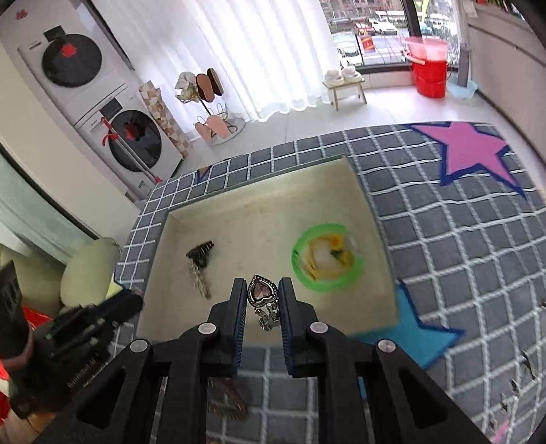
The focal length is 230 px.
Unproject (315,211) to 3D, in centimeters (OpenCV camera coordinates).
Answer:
(5.2, -1.3, 27.3)

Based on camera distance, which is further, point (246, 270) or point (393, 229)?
point (246, 270)

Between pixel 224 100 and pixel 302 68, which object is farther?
pixel 224 100

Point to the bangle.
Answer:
[326, 258]

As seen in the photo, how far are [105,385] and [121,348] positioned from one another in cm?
31.6

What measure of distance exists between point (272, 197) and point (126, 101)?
1.646 meters

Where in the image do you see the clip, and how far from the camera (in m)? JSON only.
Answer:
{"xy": [200, 254], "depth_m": 0.280}

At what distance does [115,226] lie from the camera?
2.959 feet

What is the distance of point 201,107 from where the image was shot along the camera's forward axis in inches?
67.54

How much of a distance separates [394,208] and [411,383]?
8.91 inches

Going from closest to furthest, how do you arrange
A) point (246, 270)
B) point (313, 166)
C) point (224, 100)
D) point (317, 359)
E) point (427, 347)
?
point (317, 359) → point (427, 347) → point (246, 270) → point (313, 166) → point (224, 100)

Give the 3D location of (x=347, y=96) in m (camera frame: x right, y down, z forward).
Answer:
(0.579, -0.956, 1.453)

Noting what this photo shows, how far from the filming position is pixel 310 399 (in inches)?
5.97

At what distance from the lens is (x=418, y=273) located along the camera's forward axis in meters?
0.184

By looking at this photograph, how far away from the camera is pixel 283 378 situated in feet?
0.564

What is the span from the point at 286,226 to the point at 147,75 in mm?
2102

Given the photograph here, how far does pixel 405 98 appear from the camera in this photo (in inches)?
50.84

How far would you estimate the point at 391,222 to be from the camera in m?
0.228

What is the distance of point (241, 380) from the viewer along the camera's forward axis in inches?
7.11
